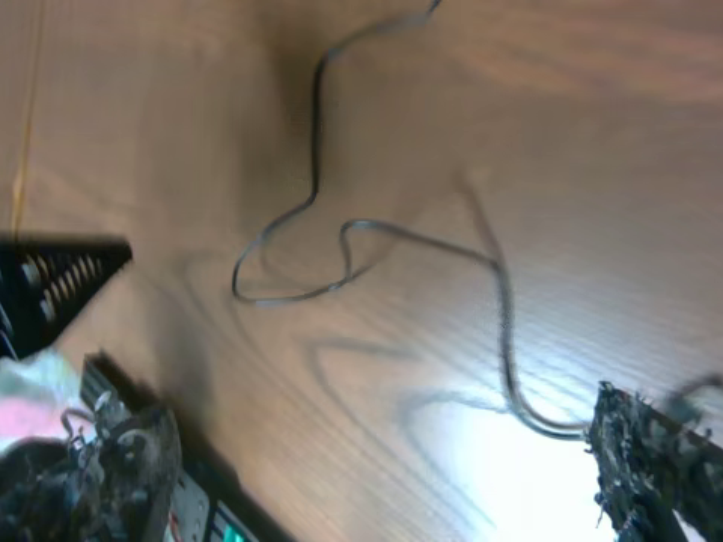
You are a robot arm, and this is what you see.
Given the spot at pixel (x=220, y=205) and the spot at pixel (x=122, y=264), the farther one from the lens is the spot at pixel (x=220, y=205).
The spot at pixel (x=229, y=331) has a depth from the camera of 46cm.
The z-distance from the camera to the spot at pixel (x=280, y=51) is 41cm.
